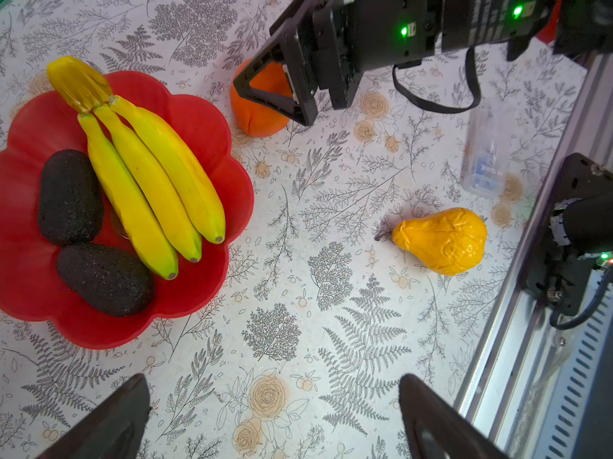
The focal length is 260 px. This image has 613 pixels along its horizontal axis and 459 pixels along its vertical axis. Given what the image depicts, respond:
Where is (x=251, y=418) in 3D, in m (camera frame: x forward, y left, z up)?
(0.254, 0.057, -0.181)

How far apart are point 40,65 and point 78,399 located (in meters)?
0.37

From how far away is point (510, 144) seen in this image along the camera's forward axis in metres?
0.38

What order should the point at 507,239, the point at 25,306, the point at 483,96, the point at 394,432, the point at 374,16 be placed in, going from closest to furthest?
the point at 374,16, the point at 25,306, the point at 394,432, the point at 507,239, the point at 483,96

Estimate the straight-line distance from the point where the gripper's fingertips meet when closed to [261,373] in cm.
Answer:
19.7

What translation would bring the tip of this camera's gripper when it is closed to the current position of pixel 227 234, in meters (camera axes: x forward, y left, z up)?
(0.150, 0.066, 0.048)

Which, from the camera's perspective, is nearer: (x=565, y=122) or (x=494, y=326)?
(x=494, y=326)

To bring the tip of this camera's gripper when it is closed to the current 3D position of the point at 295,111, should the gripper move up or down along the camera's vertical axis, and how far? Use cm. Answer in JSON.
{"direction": "up", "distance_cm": 14.1}

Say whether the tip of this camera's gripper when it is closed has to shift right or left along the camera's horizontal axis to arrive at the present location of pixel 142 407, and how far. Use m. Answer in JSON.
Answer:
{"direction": "left", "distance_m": 0.045}

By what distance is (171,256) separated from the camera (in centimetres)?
23.1

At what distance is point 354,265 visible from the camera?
0.31m

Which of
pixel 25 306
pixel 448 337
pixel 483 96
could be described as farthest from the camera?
pixel 483 96

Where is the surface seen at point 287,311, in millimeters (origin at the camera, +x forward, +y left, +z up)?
(282, 22, -85)

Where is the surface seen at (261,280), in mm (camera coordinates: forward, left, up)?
(284, 51, -54)

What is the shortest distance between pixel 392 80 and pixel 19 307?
0.48 m

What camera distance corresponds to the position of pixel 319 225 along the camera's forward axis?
309 millimetres

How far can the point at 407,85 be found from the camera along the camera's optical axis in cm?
37.3

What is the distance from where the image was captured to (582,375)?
331mm

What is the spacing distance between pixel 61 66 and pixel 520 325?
517 millimetres

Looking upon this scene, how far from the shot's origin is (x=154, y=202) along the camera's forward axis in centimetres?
23.8

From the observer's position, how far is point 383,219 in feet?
1.07

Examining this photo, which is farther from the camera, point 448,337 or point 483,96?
point 483,96

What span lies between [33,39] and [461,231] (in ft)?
1.79

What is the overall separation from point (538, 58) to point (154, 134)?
1.767 feet

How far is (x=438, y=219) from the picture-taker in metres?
0.29

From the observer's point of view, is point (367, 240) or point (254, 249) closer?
point (254, 249)

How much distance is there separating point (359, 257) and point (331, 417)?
0.533 feet
